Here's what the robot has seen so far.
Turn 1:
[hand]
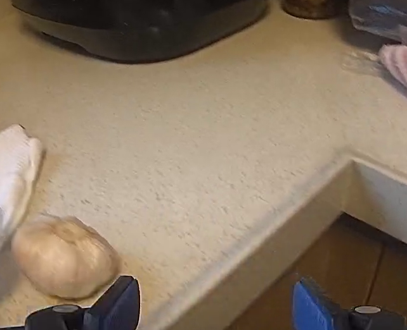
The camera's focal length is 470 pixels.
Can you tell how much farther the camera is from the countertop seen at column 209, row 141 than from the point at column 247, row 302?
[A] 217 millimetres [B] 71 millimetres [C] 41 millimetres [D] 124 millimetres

B

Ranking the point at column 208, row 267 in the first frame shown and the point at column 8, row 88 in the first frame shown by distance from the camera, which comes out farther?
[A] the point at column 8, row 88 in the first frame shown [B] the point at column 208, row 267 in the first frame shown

A

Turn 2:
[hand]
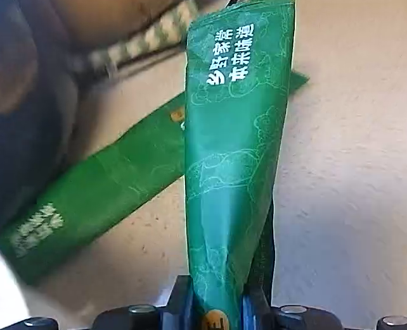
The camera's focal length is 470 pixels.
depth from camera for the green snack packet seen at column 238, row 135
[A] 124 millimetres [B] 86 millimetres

A

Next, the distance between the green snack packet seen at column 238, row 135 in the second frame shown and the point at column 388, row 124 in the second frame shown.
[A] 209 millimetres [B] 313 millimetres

A

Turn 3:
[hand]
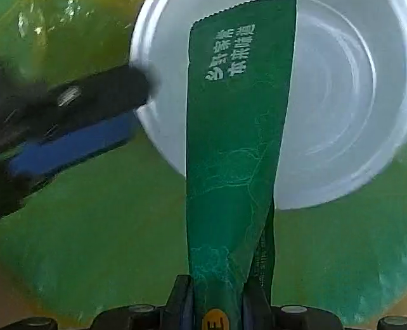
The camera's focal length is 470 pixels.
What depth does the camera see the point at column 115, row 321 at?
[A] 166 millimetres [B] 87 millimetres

B

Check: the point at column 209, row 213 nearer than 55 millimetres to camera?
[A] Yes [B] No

B

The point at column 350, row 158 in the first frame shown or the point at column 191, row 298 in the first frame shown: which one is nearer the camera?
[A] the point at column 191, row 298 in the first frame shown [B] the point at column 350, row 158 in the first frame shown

A

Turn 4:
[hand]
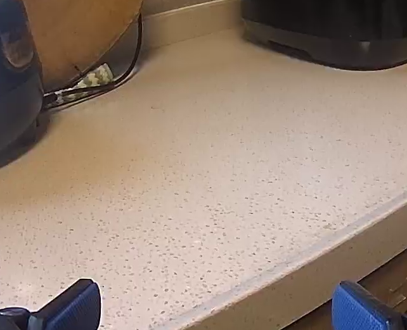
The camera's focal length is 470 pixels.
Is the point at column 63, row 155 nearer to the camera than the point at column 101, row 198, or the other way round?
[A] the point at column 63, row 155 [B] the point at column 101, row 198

B

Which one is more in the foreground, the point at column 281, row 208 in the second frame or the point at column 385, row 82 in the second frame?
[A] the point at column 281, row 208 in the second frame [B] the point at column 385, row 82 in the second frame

A

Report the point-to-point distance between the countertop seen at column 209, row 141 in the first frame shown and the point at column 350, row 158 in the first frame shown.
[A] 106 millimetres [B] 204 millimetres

A

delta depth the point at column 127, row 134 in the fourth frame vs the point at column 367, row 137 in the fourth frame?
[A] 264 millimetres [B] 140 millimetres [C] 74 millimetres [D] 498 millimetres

C

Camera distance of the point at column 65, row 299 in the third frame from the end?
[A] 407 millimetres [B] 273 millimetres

B

